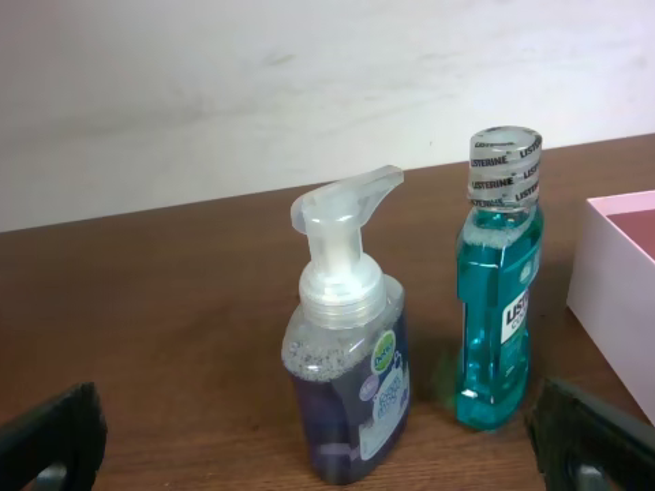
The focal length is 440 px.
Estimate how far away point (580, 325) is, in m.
0.33
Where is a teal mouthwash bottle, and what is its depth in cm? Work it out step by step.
Location: (500, 295)
Edges: (456, 274), (532, 281)
Apparent span = sqrt((532 - 456)^2 + (281 - 274)^2) = 76 px
Real span ≈ 3.7 cm
Distance = focal length * real span / apparent span = 440 * 3.7 / 76 = 21.4 cm
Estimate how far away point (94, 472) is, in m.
0.09
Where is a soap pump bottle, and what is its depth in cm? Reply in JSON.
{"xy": [348, 356], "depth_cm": 20.3}
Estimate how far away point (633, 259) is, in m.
0.25
